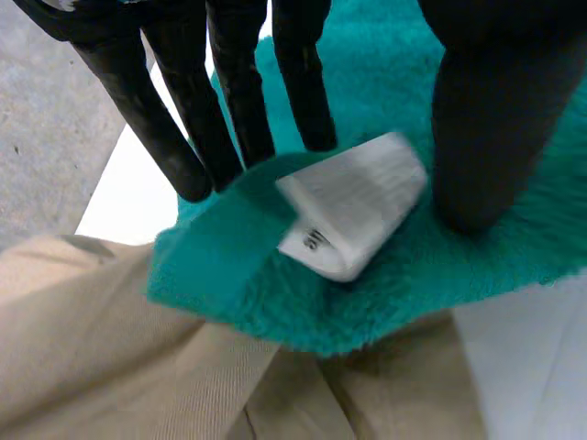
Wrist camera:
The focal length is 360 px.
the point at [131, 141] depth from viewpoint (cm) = 49.3
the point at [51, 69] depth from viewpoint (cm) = 44.7
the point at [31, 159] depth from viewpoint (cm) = 45.5
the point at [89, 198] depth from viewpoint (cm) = 51.1
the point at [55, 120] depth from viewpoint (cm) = 46.2
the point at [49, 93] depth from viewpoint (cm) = 45.2
